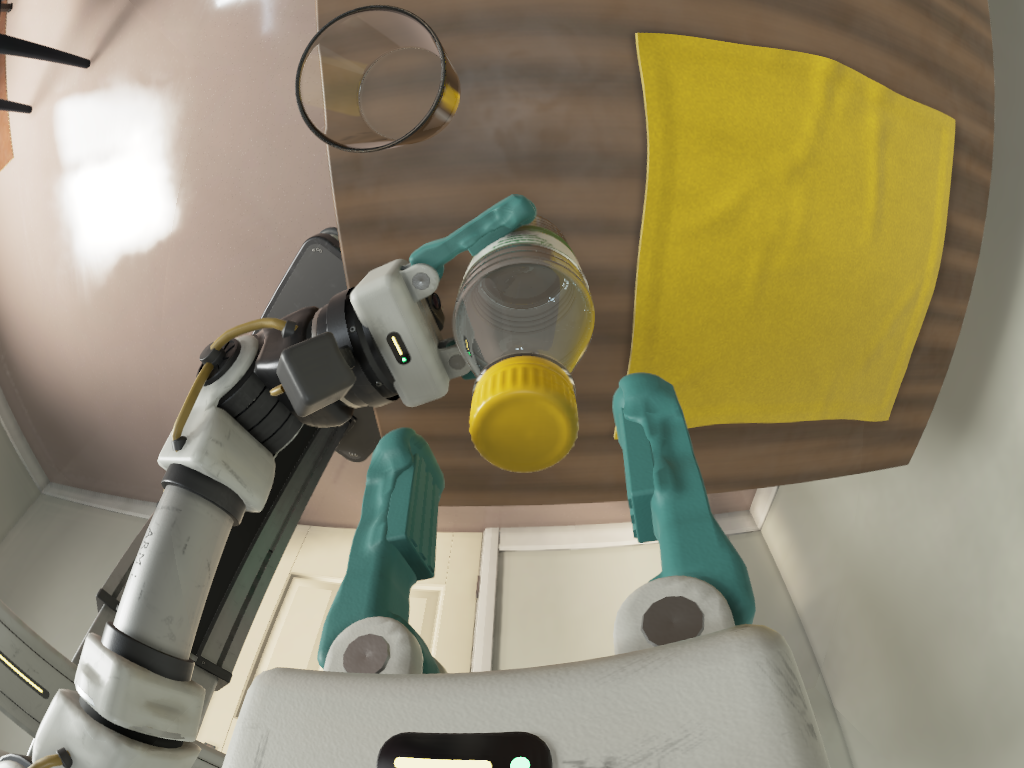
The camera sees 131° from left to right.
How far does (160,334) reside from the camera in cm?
116.8

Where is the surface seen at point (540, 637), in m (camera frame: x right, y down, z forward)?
(0.082, 0.727, 1.146)

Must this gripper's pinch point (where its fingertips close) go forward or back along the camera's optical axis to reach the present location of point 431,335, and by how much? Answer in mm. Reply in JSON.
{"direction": "forward", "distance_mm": 121}

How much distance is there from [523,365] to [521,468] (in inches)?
1.19

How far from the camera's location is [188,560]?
173 millimetres

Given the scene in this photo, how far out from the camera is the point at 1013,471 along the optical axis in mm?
400

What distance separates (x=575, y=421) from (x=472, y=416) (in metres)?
0.028

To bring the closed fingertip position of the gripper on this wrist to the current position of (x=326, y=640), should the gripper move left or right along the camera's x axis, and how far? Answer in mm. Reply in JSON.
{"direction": "left", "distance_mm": 38}

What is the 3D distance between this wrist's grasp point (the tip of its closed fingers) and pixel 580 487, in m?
0.317

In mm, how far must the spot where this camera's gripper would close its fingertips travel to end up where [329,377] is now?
82

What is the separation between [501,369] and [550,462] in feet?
0.100

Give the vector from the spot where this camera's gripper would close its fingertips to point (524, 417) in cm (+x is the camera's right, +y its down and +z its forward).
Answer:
(0.0, -0.6, -0.1)

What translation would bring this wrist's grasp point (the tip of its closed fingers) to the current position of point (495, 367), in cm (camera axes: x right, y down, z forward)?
(-0.8, -2.0, 1.0)

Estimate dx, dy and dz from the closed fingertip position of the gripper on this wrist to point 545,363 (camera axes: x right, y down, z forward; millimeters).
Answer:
(7, -21, 9)

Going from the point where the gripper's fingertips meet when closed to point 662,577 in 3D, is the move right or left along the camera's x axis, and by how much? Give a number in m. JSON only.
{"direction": "right", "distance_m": 0.021}

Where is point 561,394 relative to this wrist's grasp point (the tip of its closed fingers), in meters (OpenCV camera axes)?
(0.010, -0.012, -0.002)

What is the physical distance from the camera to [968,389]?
0.522m

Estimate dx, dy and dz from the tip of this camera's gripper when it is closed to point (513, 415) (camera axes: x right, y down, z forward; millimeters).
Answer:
(-3, -6, -1)

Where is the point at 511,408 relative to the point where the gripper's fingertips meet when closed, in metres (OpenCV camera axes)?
(-0.003, -0.008, -0.002)

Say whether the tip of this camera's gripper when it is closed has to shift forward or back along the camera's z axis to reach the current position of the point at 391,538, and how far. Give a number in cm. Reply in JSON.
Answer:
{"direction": "back", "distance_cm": 3.2}
